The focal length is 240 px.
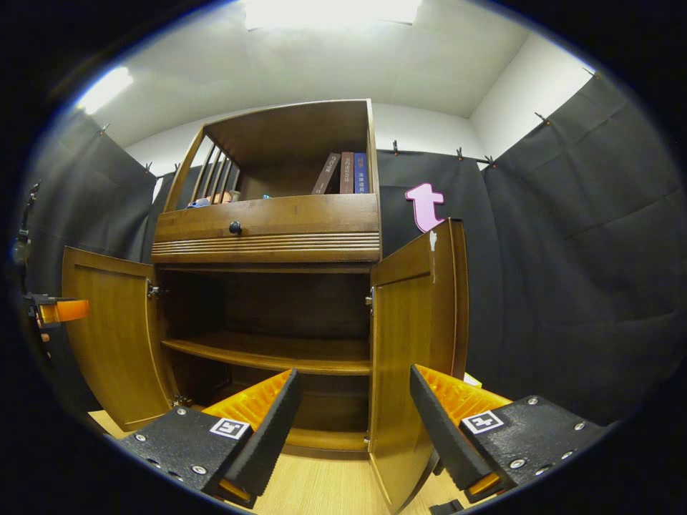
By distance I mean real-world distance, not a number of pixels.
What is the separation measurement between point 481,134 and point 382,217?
2.029 metres

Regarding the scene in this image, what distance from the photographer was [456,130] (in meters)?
1.957

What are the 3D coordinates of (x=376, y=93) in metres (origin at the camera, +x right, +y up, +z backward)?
(0.353, 2.112, -1.939)

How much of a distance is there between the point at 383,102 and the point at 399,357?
2895mm

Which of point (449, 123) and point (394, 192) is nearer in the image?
point (394, 192)

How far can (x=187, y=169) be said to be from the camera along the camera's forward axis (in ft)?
1.819

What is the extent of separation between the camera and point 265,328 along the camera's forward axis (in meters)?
0.801

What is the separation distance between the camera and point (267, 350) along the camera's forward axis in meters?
0.546

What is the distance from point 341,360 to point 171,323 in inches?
19.91

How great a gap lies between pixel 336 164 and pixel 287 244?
1.546ft

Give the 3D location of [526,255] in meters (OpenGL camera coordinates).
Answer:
(0.856, 0.016, -0.827)

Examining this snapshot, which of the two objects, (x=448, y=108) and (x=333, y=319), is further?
(x=448, y=108)

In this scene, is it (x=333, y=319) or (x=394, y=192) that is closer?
(x=333, y=319)

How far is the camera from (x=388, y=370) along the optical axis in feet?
0.976

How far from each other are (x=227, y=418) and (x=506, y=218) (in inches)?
52.36

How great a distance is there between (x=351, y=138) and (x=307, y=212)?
52.8cm

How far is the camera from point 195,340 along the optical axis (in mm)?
540

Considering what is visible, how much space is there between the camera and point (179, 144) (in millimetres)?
1487

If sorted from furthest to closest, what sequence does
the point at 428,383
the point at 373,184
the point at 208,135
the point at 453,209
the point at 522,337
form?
the point at 453,209
the point at 522,337
the point at 208,135
the point at 373,184
the point at 428,383

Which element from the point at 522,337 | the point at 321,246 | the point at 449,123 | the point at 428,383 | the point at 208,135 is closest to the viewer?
the point at 428,383

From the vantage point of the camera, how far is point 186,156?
54.1 cm

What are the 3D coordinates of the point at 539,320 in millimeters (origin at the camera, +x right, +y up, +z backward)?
(849, -307, -688)

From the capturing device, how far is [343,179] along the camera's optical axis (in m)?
0.731
